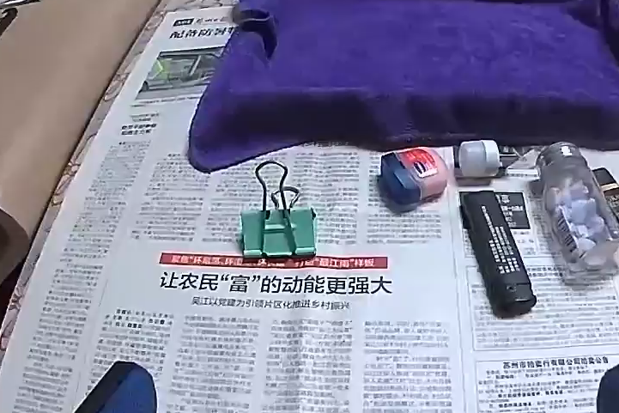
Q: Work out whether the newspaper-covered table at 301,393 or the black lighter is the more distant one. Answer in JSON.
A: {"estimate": "black lighter"}
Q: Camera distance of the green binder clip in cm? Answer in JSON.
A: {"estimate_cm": 29.5}
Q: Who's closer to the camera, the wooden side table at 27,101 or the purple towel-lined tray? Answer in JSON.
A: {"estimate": "wooden side table"}
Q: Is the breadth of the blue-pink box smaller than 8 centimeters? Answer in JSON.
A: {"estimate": true}
